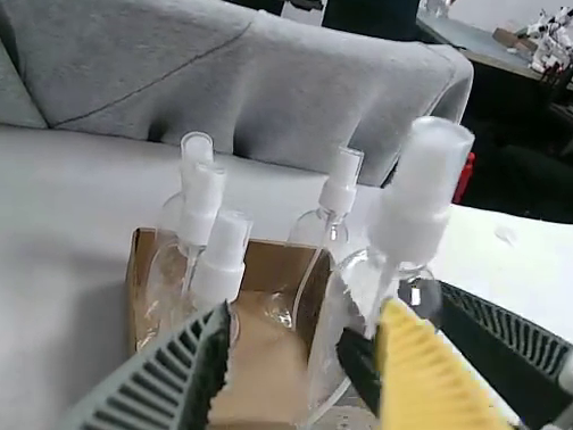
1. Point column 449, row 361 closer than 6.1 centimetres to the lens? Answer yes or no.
No
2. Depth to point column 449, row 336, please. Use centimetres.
18.5 centimetres
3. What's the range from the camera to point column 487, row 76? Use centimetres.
181.7 centimetres
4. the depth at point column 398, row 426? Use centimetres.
9.0 centimetres
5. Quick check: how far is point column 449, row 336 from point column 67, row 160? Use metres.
0.406 metres
